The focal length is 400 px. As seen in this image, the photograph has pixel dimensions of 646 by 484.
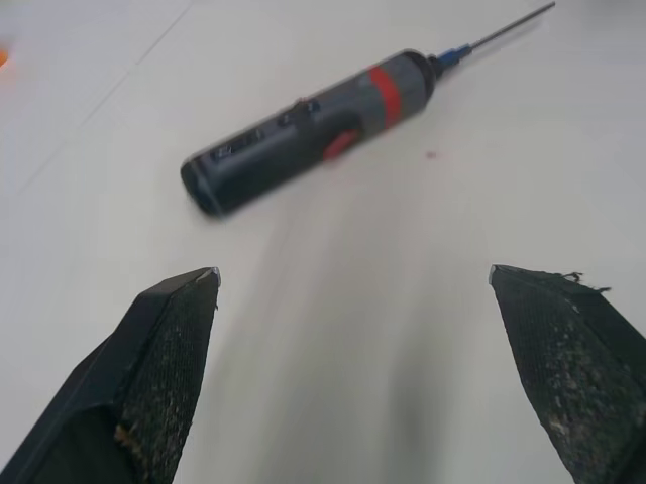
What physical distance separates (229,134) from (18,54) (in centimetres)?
20.1

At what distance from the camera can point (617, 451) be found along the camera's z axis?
0.060 metres

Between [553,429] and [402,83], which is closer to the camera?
[553,429]

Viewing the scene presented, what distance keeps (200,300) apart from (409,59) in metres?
0.185

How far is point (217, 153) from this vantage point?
0.646 feet

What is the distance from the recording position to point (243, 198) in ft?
0.666

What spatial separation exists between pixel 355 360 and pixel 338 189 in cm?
8.8

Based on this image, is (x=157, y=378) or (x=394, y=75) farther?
(x=394, y=75)

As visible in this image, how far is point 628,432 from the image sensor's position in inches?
2.31

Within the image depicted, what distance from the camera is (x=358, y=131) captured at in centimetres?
21.2

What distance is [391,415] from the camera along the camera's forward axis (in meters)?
0.149

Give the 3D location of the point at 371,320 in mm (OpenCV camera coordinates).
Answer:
(21, 34, 169)

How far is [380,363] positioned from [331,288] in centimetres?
3.9

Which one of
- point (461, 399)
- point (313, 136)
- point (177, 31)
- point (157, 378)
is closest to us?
point (157, 378)

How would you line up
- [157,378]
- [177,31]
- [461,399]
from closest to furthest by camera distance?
[157,378]
[461,399]
[177,31]

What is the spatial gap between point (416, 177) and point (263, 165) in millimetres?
78

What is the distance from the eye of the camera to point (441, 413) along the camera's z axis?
0.146 meters

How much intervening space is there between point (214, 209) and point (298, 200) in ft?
0.139

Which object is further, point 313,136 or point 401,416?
point 313,136

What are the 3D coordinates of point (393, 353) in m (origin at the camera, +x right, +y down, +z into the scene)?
(0.028, 0.046, 0.160)

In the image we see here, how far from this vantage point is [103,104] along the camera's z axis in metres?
0.257

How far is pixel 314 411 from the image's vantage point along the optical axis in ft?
0.493

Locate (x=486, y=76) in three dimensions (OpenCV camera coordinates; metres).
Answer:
(0.095, -0.096, 0.231)
